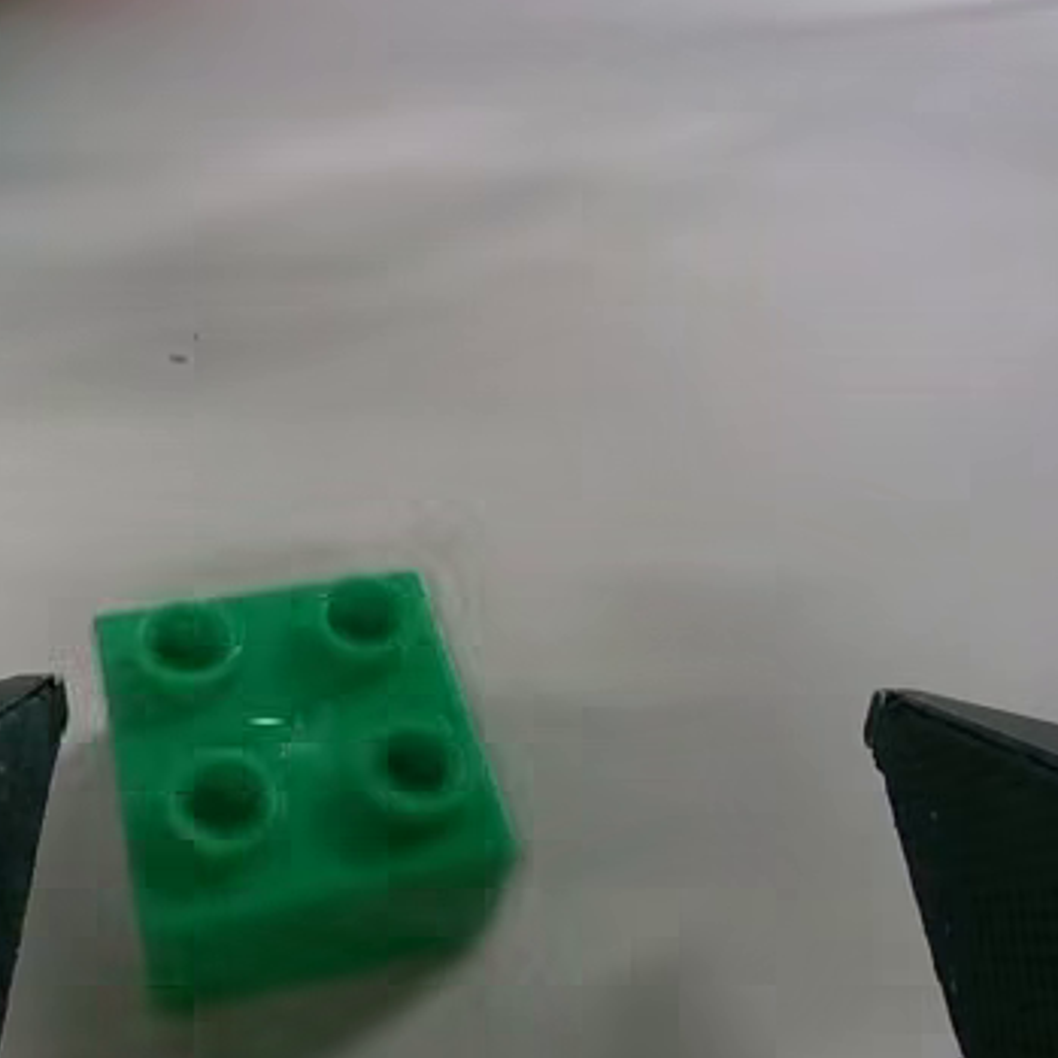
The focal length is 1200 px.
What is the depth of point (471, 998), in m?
0.11
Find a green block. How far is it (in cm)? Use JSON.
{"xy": [316, 826], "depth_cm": 10.4}
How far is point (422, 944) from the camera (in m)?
0.11
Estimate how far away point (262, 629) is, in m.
0.12
